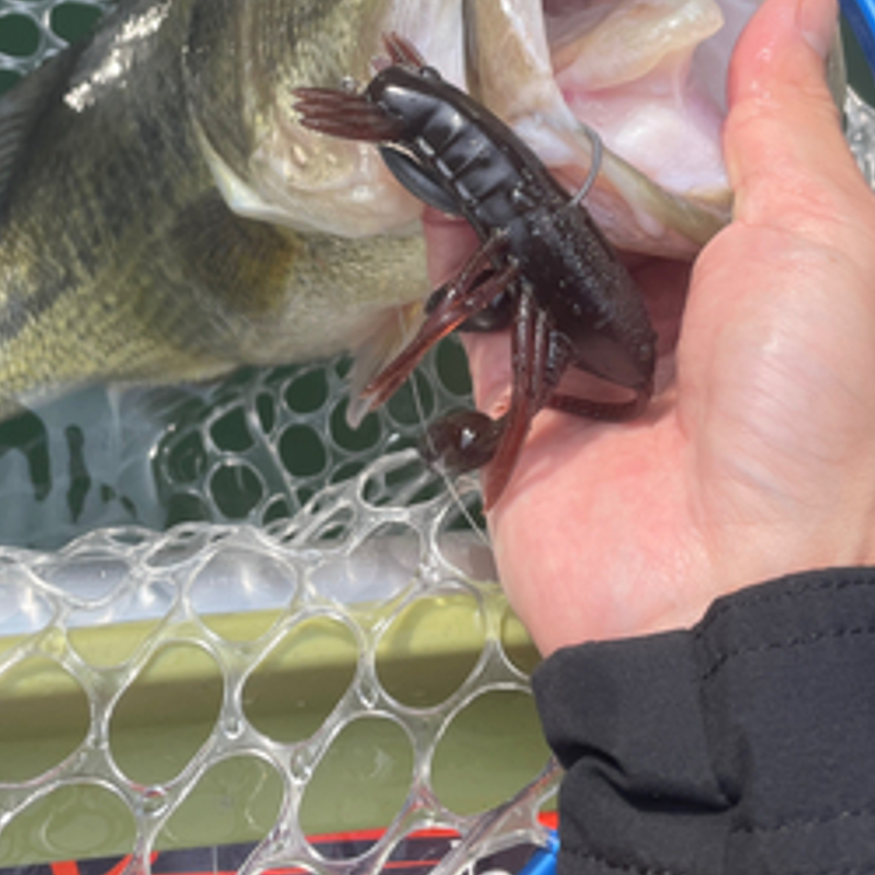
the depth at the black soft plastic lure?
Looks like 24.6 centimeters.
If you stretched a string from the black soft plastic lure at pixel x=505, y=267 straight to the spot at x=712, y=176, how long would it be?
Close to 4.3 centimeters.
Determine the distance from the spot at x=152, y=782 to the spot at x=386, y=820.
I'd say 4.4 centimeters.
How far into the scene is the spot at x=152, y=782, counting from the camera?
About 28.2 centimeters.
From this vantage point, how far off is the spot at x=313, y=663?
The depth is 28.4 centimeters.
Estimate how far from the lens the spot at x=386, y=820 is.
29.0 centimeters from the camera.
